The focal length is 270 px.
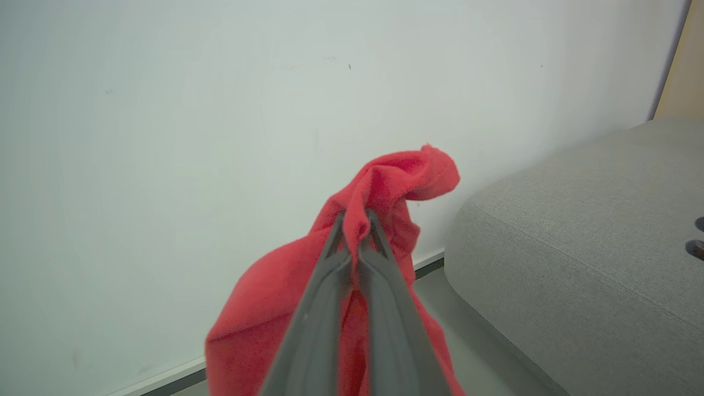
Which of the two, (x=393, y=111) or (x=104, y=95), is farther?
(x=393, y=111)

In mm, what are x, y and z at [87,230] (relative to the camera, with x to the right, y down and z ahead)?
(-424, 35, 398)

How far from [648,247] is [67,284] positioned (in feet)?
2.983

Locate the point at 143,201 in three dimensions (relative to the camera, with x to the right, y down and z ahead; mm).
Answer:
(-343, -12, 420)

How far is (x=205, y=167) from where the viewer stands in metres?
0.441

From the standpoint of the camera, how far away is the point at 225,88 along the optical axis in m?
0.408

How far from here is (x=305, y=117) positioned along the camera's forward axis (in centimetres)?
48.0

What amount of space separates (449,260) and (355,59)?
0.453m

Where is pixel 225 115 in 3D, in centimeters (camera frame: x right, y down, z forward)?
(-20.8, -15.1, 42.4)

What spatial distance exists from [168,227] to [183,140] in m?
0.157

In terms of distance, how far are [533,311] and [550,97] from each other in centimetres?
65.1

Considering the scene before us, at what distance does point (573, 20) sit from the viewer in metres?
0.672

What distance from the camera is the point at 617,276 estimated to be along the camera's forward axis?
0.350 m

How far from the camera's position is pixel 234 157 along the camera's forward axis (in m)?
0.455

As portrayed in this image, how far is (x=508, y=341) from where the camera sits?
49.8 centimetres

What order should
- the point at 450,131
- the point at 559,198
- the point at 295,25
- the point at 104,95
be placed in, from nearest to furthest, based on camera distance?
the point at 104,95 < the point at 295,25 < the point at 559,198 < the point at 450,131

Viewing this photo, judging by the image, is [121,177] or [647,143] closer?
[121,177]

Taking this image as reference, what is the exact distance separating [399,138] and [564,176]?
36.4 centimetres

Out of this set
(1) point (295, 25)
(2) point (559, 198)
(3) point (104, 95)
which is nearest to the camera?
(3) point (104, 95)

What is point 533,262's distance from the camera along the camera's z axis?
17.01 inches

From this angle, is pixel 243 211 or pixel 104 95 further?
pixel 243 211

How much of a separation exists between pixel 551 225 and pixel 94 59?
71.9 centimetres

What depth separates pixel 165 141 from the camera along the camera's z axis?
1.314 feet
